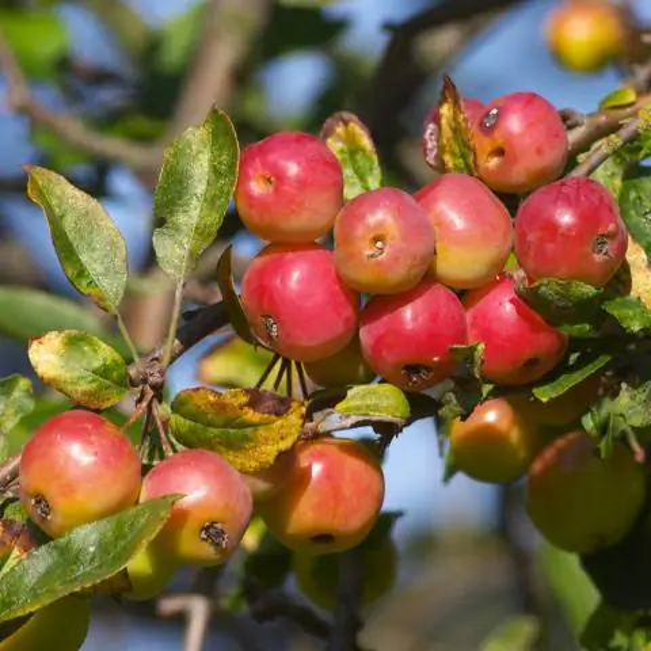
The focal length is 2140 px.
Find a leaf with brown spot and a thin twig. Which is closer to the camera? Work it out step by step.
Leaf with brown spot: at (238, 425), depth ≈ 51.6 cm
Thin twig: at (608, 148), depth ≈ 58.4 cm
Comparison: 51.6 < 58.4
Closer: leaf with brown spot
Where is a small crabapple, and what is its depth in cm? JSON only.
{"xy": [326, 497], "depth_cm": 53.3}
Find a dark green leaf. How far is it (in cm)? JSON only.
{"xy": [194, 193], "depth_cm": 54.4}
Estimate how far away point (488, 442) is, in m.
0.597
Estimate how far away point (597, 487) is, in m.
0.609
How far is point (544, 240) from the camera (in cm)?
53.5
